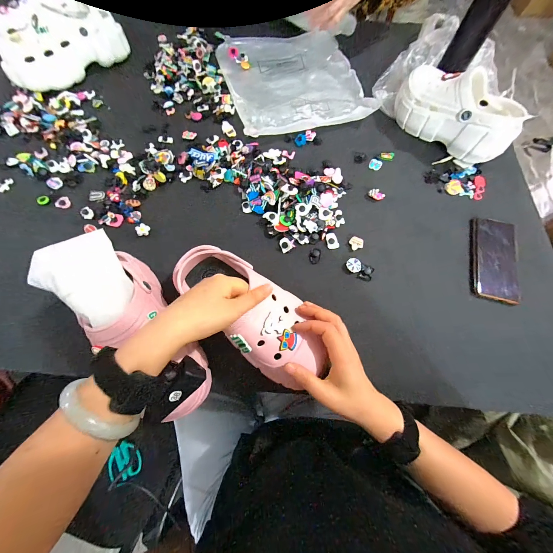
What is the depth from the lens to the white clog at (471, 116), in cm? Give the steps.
Opposite edges: (409, 74), (511, 145)
Physical size parallel to the image plane ≈ 25.1 cm
Size in pixels = √((511 - 409)² + (145 - 74)²) = 124 px
Focal length ≈ 240 px
Depth = focal length × physical size / size in pixels = 240 × 25.1 / 124 = 48.6 cm
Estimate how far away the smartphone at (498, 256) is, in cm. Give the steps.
Opposite edges: (490, 219), (496, 301)
Physical size parallel to the image plane ≈ 14.5 cm
Size in pixels = √((496 - 490)² + (301 - 219)²) = 82 px
Depth = focal length × physical size / size in pixels = 240 × 14.5 / 82 = 42.4 cm
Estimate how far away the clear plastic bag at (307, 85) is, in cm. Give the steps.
Opposite edges: (238, 115), (376, 99)
Physical size parallel to the image plane ≈ 34.5 cm
Size in pixels = √((376 - 238)² + (115 - 99)²) = 139 px
Depth = focal length × physical size / size in pixels = 240 × 34.5 / 139 = 59.6 cm
